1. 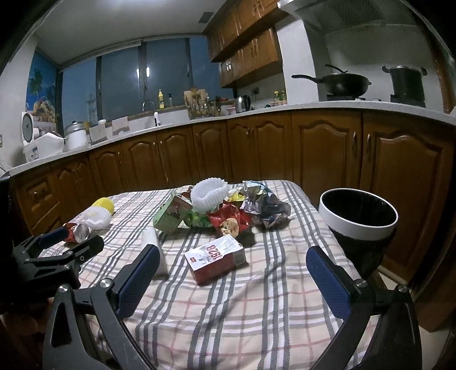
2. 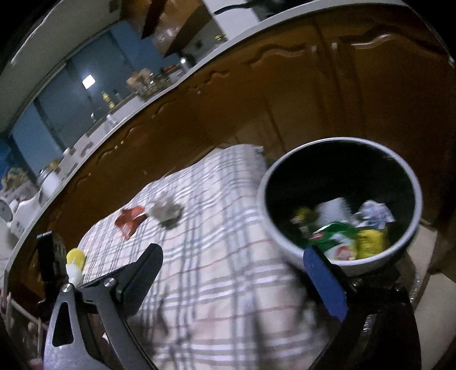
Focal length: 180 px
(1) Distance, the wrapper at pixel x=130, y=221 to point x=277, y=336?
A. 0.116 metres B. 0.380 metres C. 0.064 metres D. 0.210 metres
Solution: B
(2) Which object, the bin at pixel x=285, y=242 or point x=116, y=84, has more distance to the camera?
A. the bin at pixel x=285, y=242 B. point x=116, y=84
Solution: B
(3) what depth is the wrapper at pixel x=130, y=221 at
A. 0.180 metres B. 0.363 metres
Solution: B
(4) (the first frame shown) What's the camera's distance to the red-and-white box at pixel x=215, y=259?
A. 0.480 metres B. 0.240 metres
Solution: B
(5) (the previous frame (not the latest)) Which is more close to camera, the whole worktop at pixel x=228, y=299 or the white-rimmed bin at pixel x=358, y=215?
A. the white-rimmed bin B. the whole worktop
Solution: B
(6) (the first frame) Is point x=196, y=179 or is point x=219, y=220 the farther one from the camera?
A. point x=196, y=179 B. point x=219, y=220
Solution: A
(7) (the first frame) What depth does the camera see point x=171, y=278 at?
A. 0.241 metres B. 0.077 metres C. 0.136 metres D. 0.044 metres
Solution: A
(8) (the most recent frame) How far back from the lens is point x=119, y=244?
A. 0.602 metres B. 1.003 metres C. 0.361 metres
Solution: C
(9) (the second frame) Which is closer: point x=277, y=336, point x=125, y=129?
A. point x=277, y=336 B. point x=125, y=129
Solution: A
